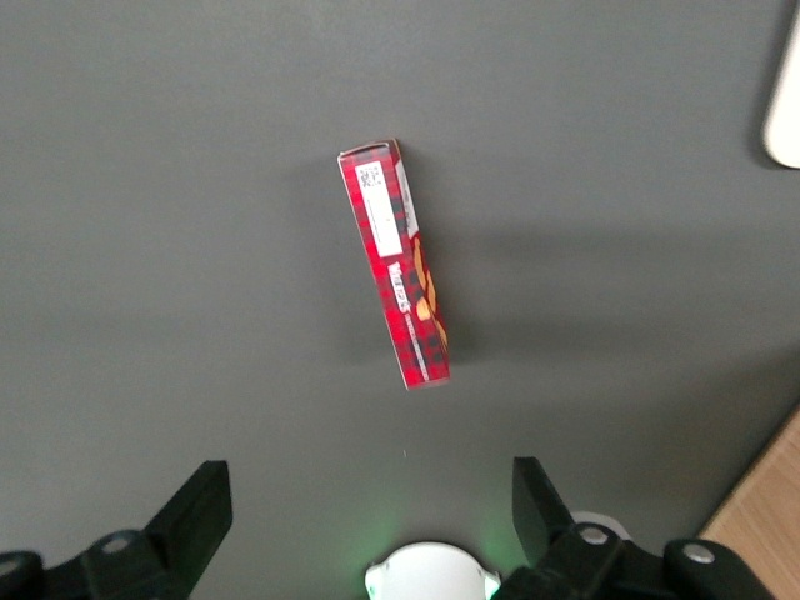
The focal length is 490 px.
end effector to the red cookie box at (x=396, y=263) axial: 246 mm
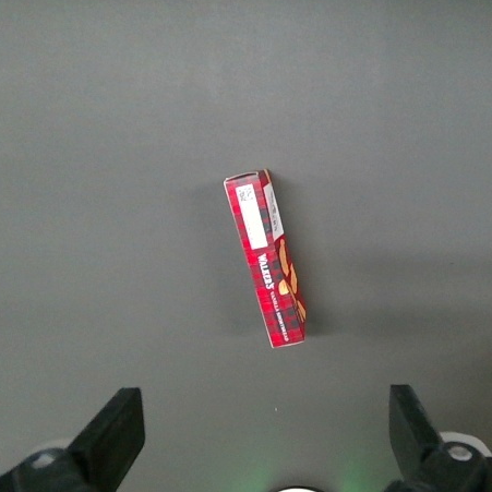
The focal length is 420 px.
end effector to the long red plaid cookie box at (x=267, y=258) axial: 337 mm
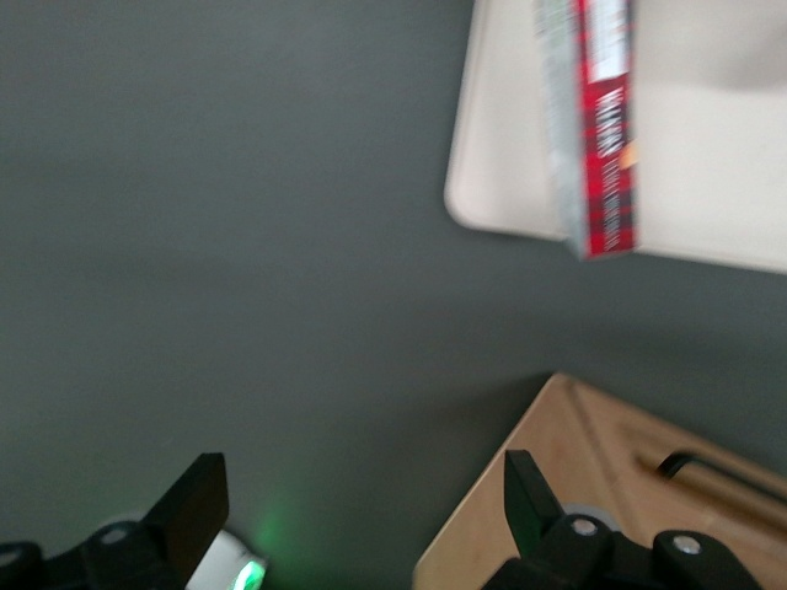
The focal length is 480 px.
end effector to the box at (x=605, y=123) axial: 199 mm
